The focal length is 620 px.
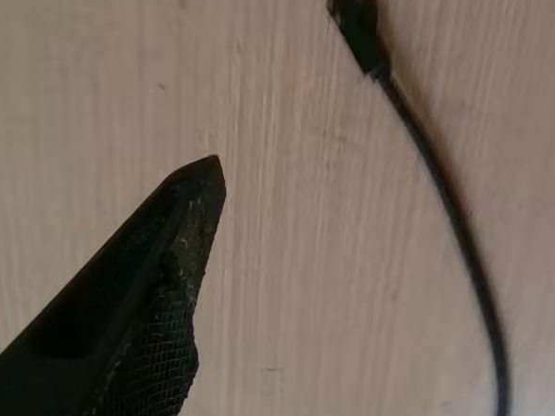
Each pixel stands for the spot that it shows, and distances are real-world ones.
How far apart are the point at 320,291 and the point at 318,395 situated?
0.184ft

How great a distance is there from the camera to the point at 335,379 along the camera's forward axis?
0.285m

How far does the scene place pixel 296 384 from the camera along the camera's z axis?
29.6cm

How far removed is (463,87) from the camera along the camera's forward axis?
0.700 ft

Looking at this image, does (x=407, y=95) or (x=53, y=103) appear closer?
(x=407, y=95)

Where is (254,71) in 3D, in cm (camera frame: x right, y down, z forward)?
(-0.8, -5.4, 24.9)

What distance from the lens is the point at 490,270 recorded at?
234 mm

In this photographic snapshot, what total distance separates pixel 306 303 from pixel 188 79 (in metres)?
0.108

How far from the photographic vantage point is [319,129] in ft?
0.802

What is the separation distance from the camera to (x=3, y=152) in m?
0.321

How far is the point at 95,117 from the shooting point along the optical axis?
0.294 meters

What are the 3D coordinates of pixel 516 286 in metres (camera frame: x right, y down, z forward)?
(0.094, 0.031, 0.232)

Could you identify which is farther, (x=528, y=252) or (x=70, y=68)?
(x=70, y=68)

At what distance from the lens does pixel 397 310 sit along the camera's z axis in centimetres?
25.7

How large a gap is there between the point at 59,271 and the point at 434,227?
19.5 centimetres

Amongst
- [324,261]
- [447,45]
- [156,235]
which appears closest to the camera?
[156,235]

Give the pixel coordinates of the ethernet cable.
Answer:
(461,234)

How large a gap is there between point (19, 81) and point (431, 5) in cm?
19.2
